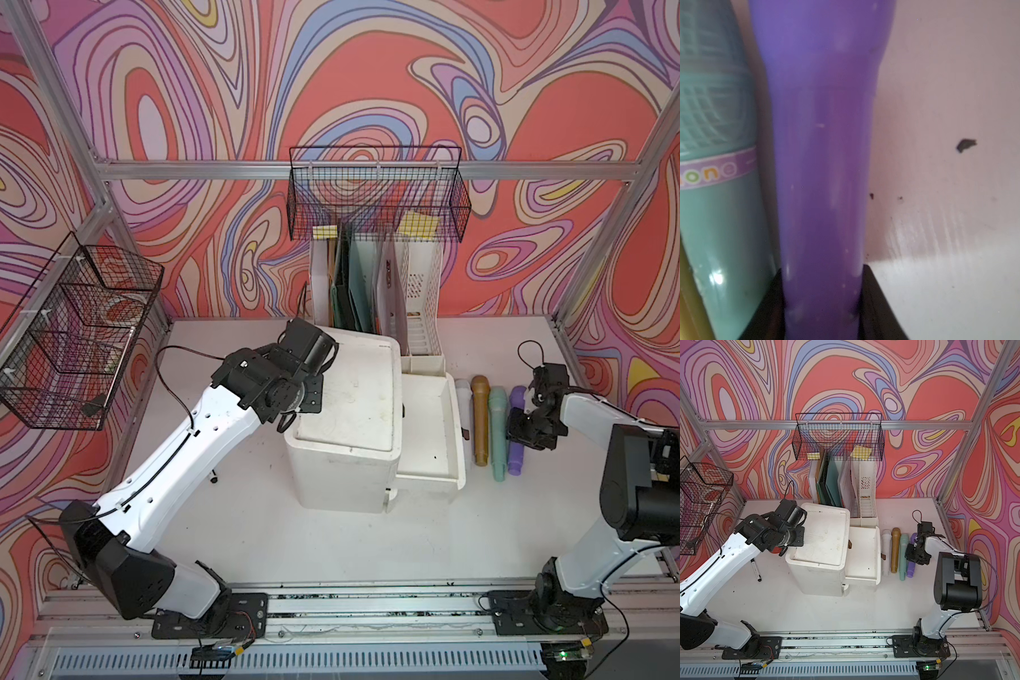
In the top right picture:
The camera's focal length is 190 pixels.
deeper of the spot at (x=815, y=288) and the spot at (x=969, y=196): The spot at (x=969, y=196)
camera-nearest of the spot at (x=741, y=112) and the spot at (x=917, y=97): The spot at (x=741, y=112)
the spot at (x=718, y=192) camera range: 5.9cm
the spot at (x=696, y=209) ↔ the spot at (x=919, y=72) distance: 10.0cm
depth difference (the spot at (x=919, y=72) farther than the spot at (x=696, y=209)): 2.9cm
